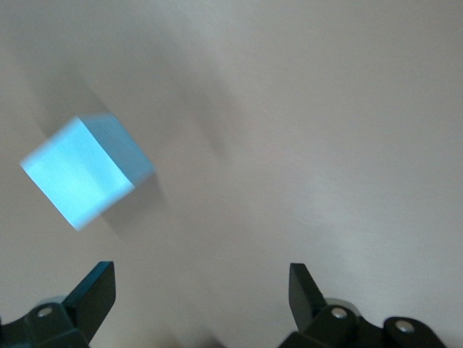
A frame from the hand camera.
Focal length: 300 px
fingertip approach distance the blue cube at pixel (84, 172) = 5.5 cm
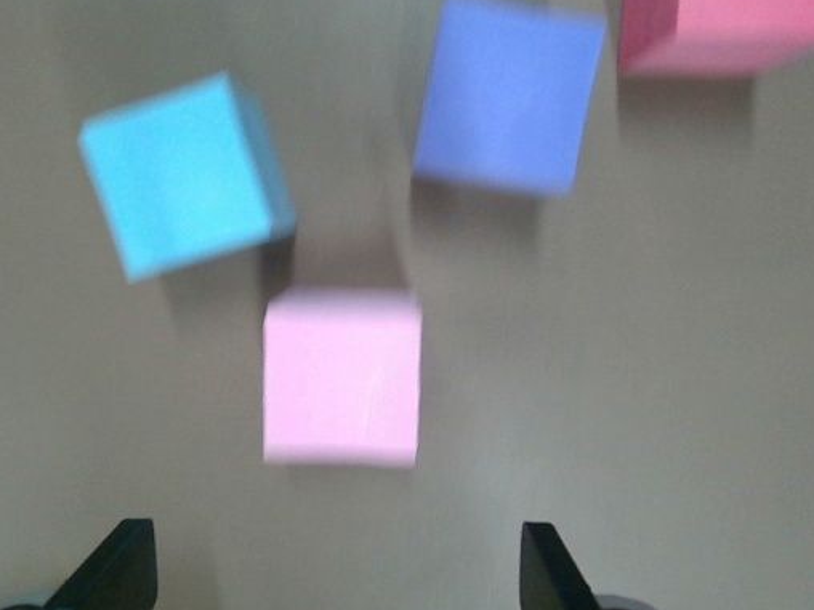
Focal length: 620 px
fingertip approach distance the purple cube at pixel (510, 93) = 7.7 cm
